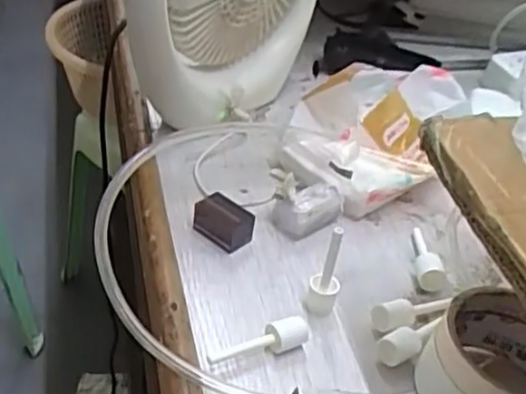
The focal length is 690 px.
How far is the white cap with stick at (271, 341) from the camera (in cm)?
41.1
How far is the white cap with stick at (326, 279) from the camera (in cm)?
42.6
